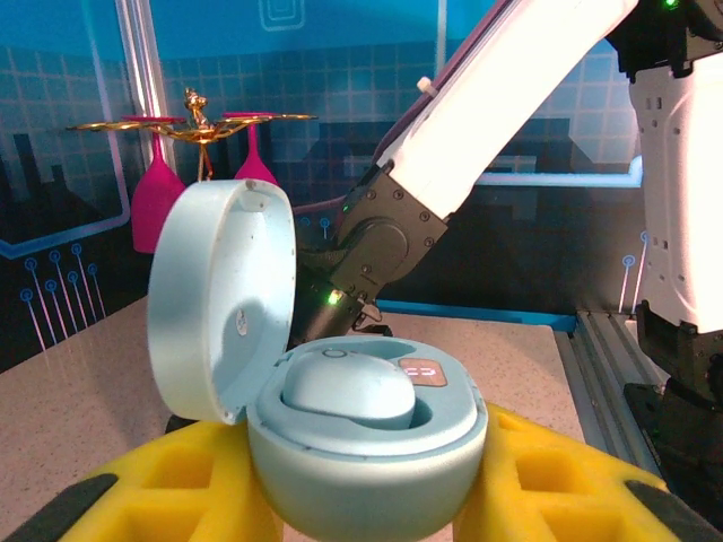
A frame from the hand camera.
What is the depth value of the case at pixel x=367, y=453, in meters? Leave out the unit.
0.056
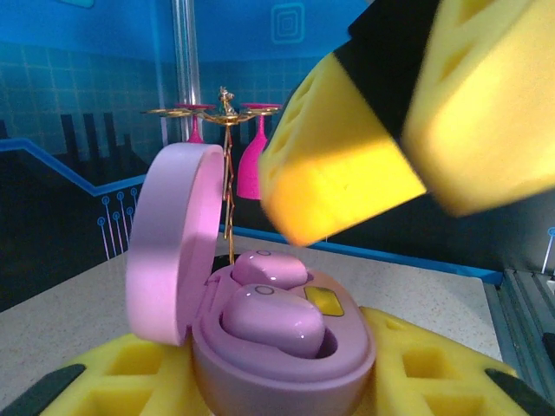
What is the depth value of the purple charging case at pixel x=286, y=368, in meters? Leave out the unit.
0.056
